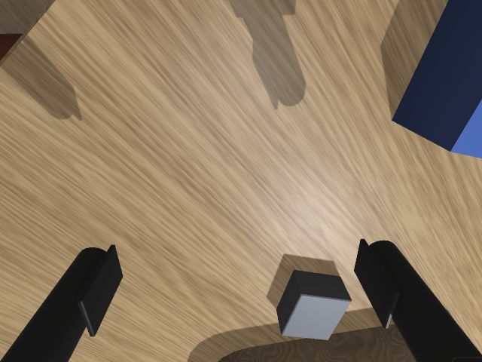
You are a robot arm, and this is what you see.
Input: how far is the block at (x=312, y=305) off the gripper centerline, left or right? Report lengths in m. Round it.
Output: The sideways correction needed to align the end effector with the block at (x=312, y=305) is 0.05 m right.
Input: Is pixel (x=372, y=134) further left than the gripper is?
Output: nope
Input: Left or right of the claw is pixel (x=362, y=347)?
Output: Pixel (x=362, y=347) is positioned to the gripper's right.
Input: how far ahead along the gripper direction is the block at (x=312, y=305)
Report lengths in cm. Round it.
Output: Along where the gripper points, the separation between its tips and the block at (x=312, y=305) is 4 cm.
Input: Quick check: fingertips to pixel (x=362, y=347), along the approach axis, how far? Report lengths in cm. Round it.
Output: The gripper's remaining advance to be level with pixel (x=362, y=347) is 5 cm.
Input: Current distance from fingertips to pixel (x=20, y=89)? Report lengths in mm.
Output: Measured from the fingertips, pixel (x=20, y=89) is 125 mm away.
